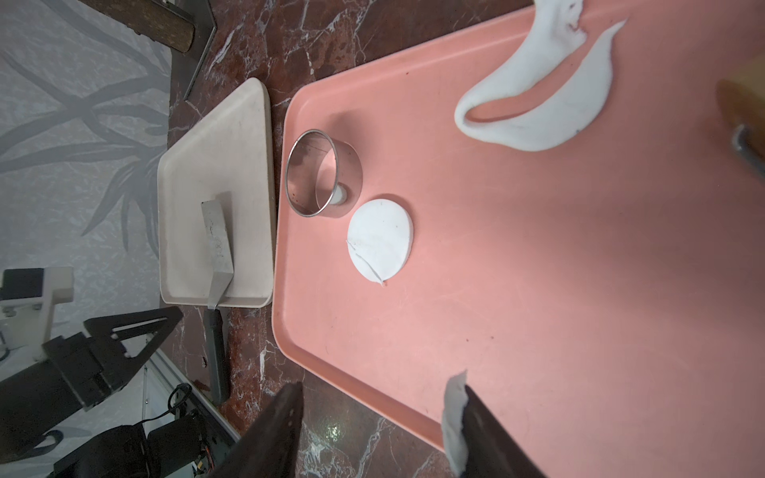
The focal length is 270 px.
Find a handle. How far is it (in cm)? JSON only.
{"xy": [213, 322], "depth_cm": 38.2}
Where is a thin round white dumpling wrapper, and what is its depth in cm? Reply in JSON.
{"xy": [381, 228], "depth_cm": 22.5}
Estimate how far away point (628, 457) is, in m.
0.140
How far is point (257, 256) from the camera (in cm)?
34.7
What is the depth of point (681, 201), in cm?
13.0
